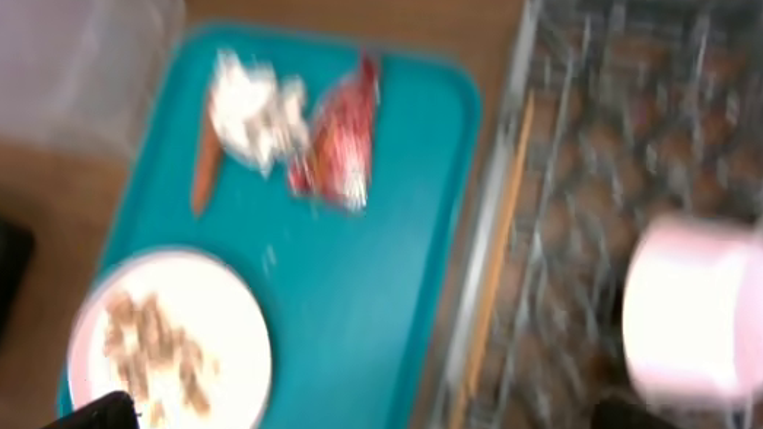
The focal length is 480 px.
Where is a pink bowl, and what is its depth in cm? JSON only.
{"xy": [702, 305], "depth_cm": 25.6}
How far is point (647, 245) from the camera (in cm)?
28.2
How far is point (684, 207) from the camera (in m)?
0.363
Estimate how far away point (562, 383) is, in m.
0.358
